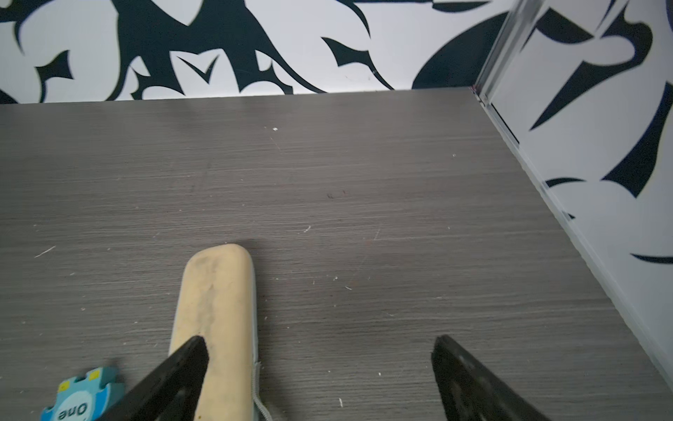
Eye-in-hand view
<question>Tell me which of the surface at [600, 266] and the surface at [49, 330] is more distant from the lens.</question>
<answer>surface at [600, 266]</answer>
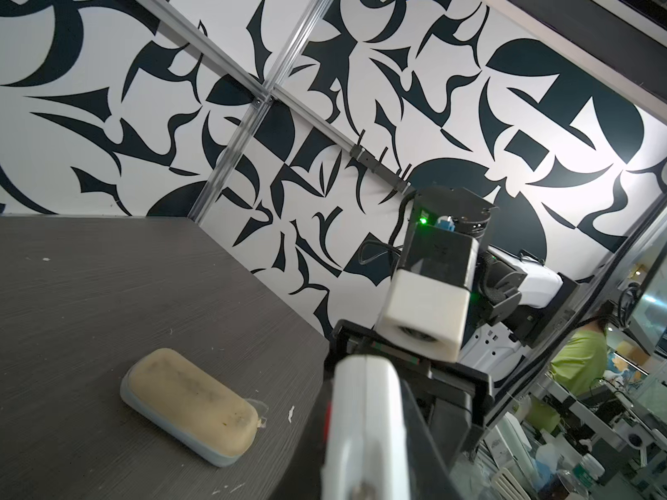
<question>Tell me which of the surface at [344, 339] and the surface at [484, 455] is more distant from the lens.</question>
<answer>surface at [484, 455]</answer>
